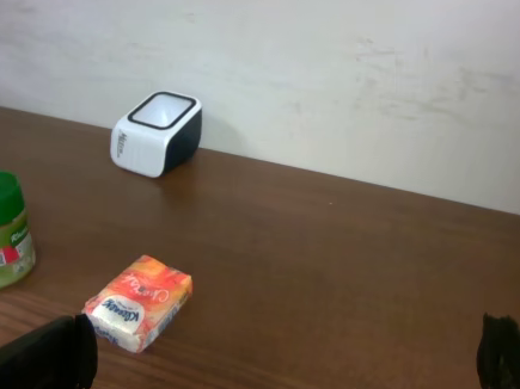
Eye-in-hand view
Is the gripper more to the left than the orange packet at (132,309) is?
no

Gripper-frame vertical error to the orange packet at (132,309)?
12.6 cm down

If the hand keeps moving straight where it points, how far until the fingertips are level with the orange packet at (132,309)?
roughly 15.8 cm

